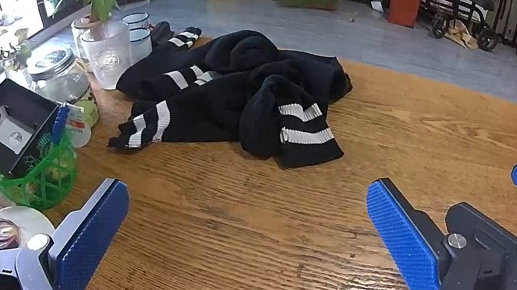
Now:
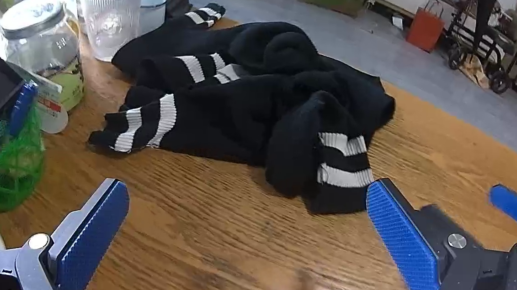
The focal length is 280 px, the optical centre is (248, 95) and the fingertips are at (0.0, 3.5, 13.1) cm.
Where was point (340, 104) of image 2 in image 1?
[292, 82]
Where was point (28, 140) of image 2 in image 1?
[65, 148]
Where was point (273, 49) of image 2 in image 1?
[239, 52]
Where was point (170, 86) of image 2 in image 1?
[163, 97]
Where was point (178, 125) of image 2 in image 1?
[173, 122]
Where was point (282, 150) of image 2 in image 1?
[249, 124]
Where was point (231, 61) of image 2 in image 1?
[207, 69]
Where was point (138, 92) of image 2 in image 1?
[141, 105]
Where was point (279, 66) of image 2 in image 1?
[244, 65]
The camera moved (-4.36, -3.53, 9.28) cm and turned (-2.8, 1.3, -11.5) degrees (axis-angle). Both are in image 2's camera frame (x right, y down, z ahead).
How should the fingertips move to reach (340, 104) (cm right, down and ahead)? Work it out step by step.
Match in image 1: (292, 82)
Lens distortion: small
Without the rotation = (292, 82) rotated by (2.8, -1.3, 11.5) degrees = (289, 77)
Disparity in x = 289 - 340 = -51 px
Pixels from centre = 289 - 248 = 41 px
Depth = (focal length * move right - pixels from centre * move ahead) / disparity = (280 * (-4.36) - 41 * 9.28) / (-51) = (-1220.8 - 380.48) / (-51) = -1601.28 / (-51) = 31.4 cm
Right of the camera: about 10.7 cm
Down from the camera: about 1.0 cm
Offset = (right, down, depth) - fingertips = (10.7, 1.0, 31.4) - (0.0, 3.5, 13.1) = (10.7, -2.5, 18.3) cm
Between the fingers? no
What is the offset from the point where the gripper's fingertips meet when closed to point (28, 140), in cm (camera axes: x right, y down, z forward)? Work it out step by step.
Match in image 1: (65, 148)
Lens distortion: too large to triangulate
Depth by eye: about 17.8 cm
Right of the camera: about -18.4 cm
Down from the camera: about 3.7 cm
Offset = (right, down, depth) - fingertips = (-18.4, 3.7, 17.8) - (0.0, 3.5, 13.1) = (-18.4, 0.2, 4.7) cm
Between the fingers? no
